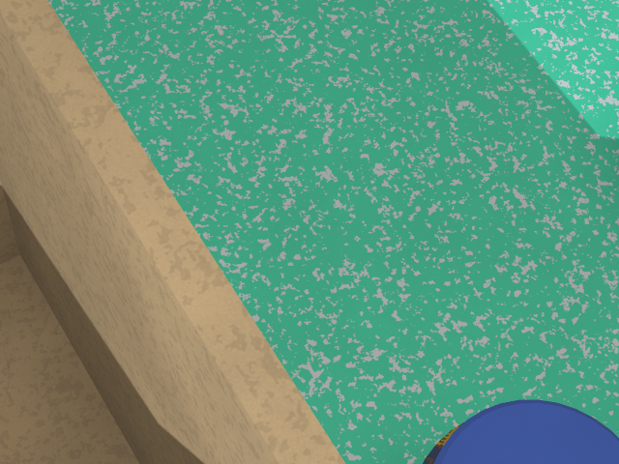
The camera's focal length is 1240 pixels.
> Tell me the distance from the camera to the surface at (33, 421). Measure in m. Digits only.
0.495
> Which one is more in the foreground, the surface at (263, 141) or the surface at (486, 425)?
surface at (486, 425)
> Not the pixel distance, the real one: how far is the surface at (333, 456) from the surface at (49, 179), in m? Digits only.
0.144
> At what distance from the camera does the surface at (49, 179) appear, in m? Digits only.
0.371
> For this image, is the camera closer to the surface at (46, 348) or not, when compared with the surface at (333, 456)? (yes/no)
No.
